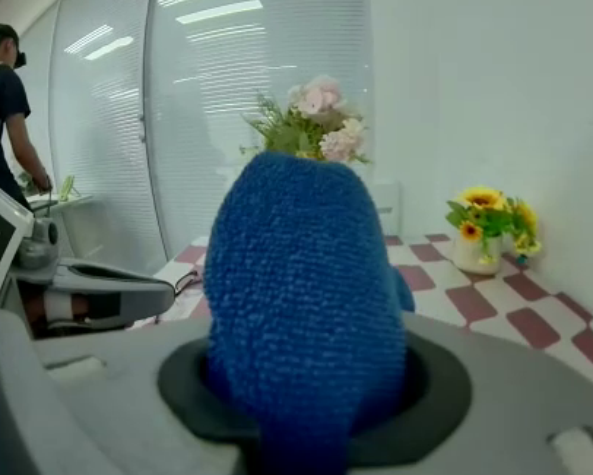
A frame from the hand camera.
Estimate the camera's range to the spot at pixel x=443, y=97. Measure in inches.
24 inches

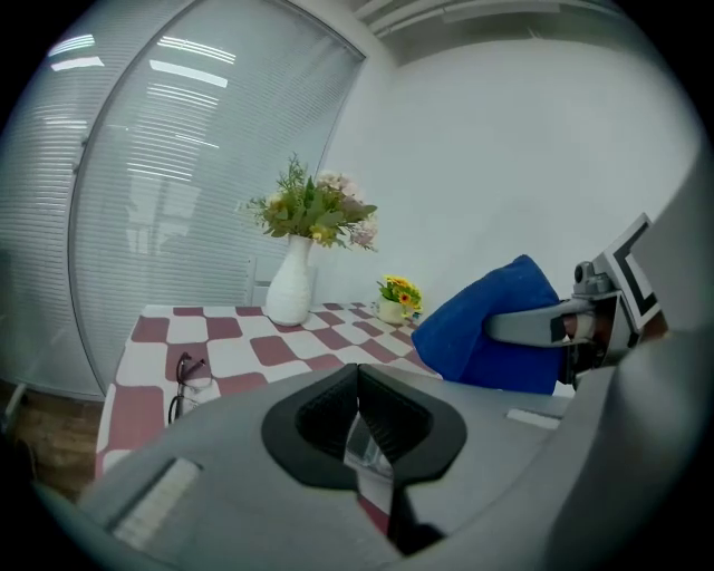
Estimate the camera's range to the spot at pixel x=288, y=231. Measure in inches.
13 inches

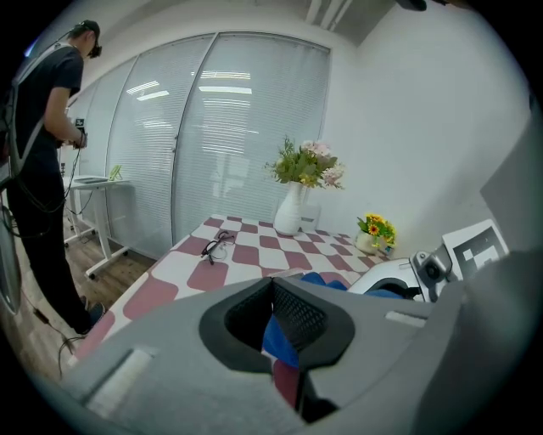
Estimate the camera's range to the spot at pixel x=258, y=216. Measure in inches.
39 inches

